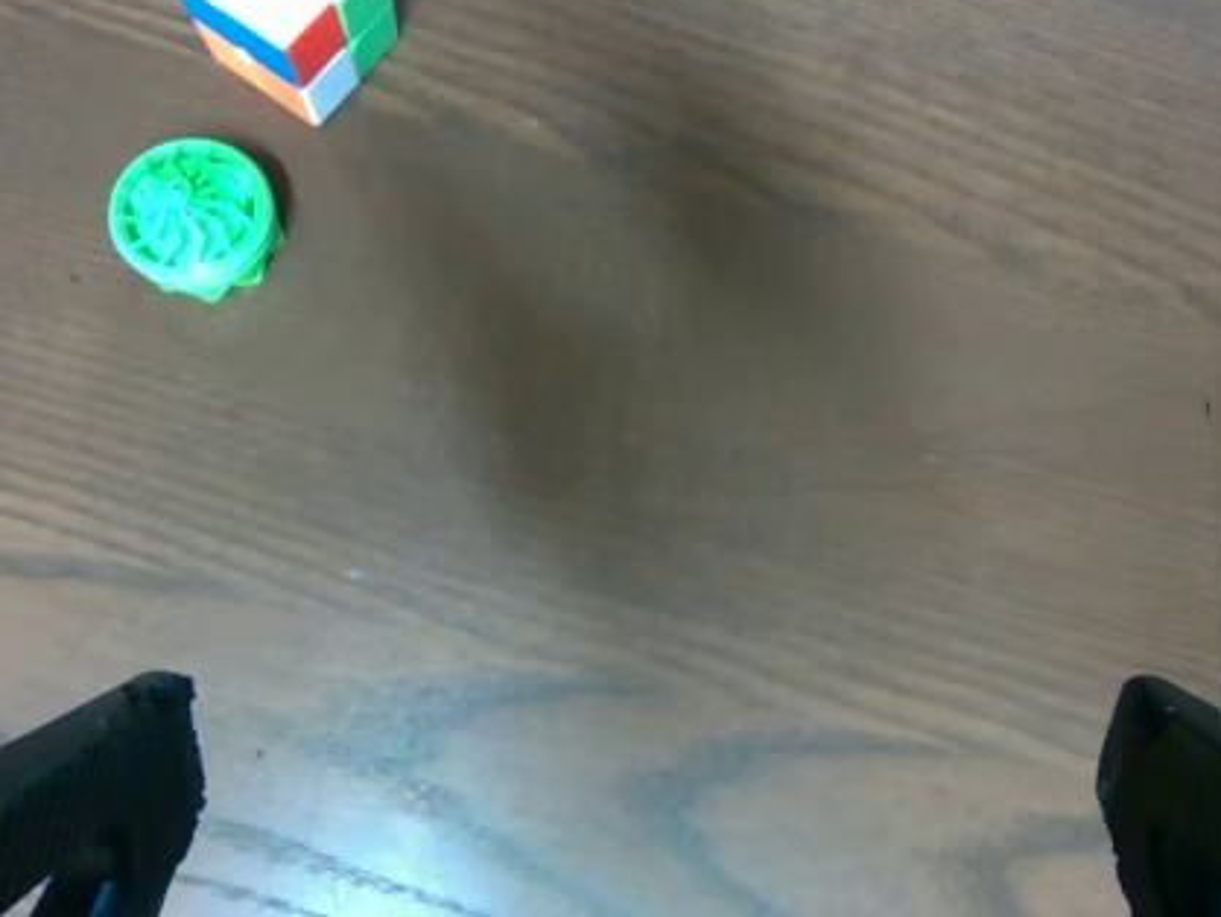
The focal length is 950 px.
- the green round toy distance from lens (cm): 31.0
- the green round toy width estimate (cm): 5.4
